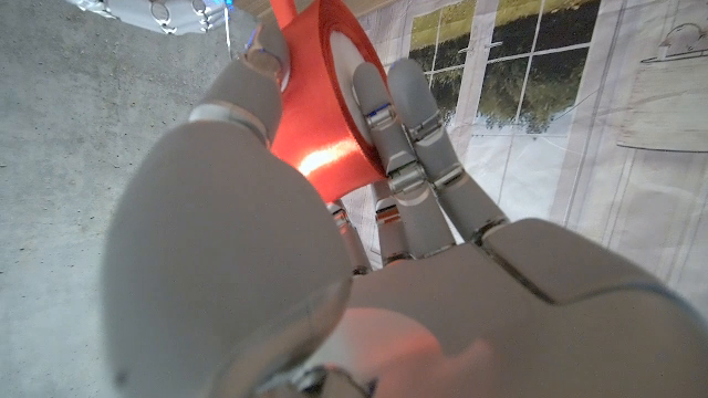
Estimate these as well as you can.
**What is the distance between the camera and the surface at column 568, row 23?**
393 millimetres from the camera.

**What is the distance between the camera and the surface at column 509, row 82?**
449 millimetres from the camera.

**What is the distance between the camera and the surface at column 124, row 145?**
685 millimetres from the camera.

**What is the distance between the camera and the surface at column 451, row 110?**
528 millimetres from the camera.

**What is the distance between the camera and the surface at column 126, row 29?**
640 millimetres from the camera.

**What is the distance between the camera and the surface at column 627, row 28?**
347 millimetres from the camera.

